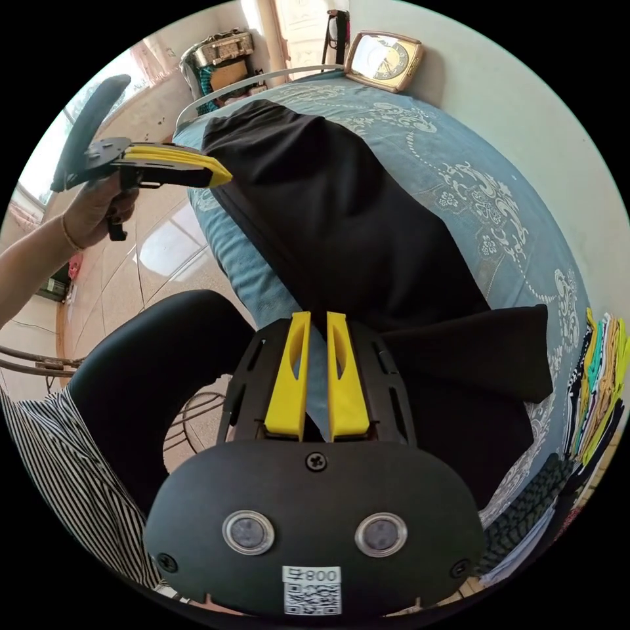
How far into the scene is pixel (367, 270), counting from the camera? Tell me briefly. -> The camera is separated from pixel (367, 270) by 26.8 cm.
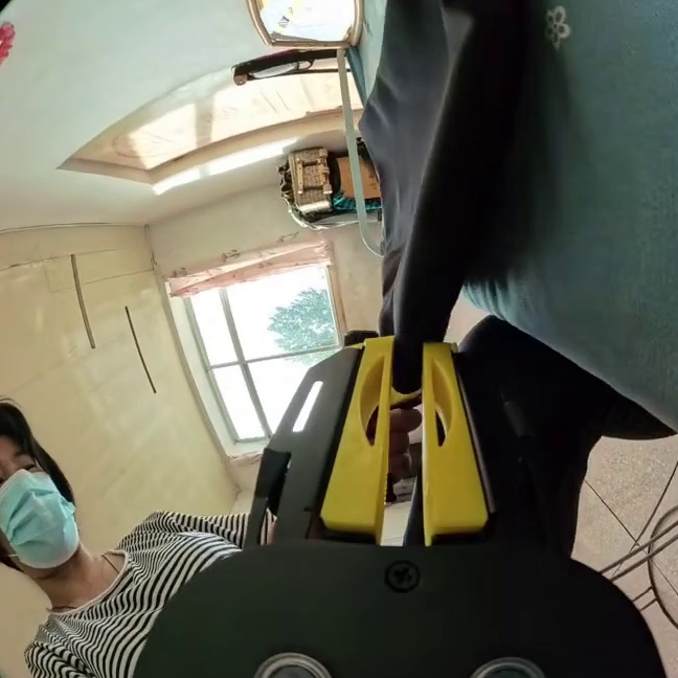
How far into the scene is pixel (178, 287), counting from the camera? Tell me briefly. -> The camera is separated from pixel (178, 287) by 422.3 cm.
